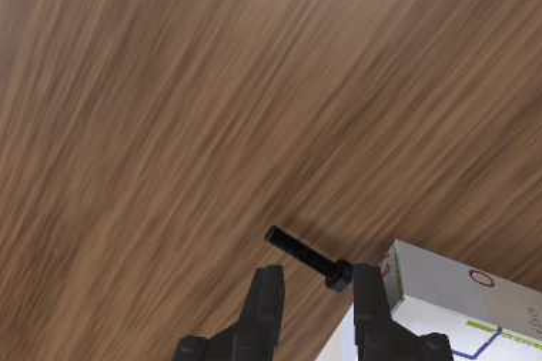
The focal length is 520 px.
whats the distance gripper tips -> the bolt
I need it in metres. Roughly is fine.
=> 0.01 m
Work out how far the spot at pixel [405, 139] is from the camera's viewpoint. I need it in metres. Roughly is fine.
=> 0.15 m
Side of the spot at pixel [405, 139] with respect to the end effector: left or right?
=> right
